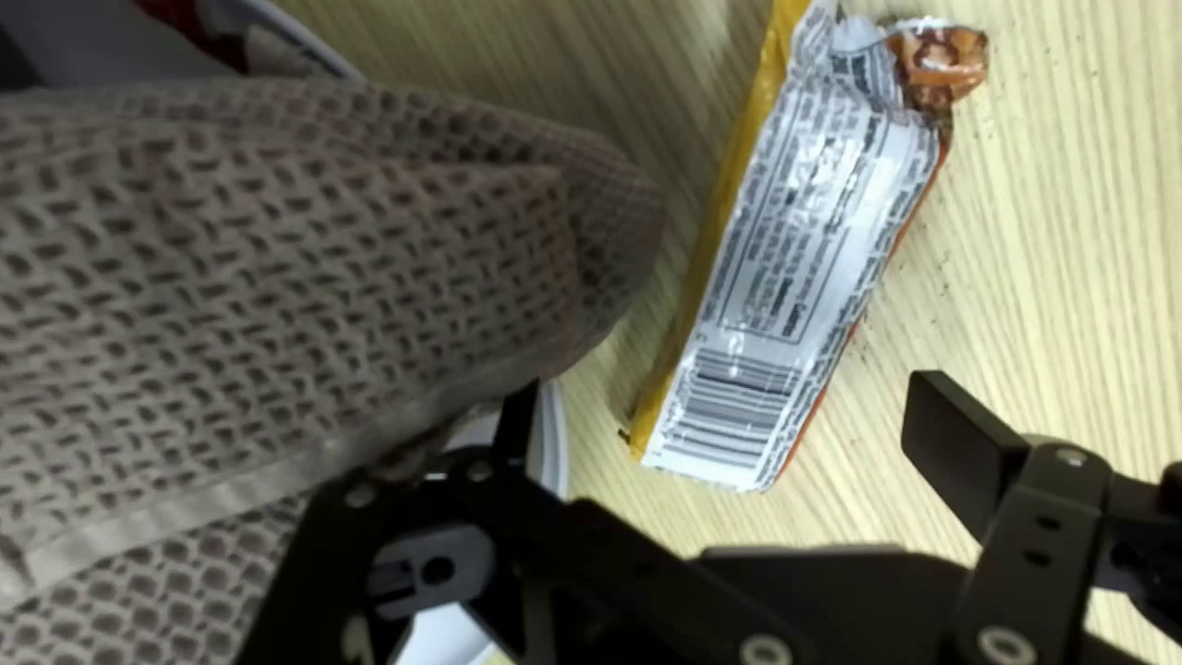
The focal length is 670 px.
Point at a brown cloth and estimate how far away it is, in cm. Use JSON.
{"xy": [314, 255], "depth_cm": 10.7}
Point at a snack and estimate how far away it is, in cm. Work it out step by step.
Pixel: (843, 132)
Opposite edges: (710, 213), (881, 271)
Size in pixels = √((881 − 710)² + (271 − 213)²) = 181 px
Real size ≈ 3.8 cm
Depth = focal length × real size / size in pixels = 670 × 3.8 / 181 = 14.1 cm
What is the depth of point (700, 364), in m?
0.154
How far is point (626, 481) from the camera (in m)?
0.205
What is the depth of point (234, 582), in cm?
11.3
